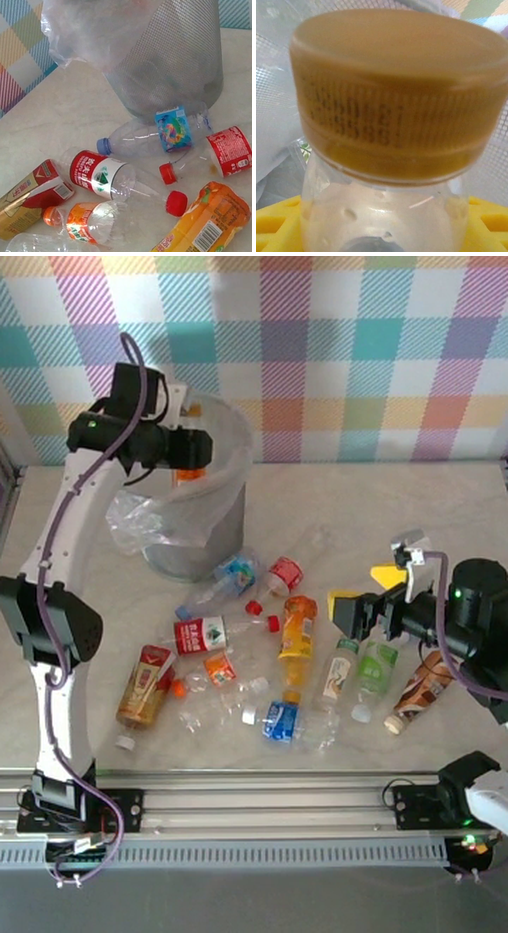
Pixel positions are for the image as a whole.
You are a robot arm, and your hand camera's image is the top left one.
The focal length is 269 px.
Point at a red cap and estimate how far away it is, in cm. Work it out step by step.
Pixel: (176, 202)
Edge pixels: (172, 215), (180, 192)
Size in pixels = √((180 − 172)² + (215 − 192)²) = 24 px
Actual size ≈ 3.2 cm
Depth = focal length × actual size / size in pixels = 269 × 3.2 / 24 = 35.9 cm
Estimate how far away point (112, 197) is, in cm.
39.7
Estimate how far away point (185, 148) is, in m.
0.423
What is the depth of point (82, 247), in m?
0.365
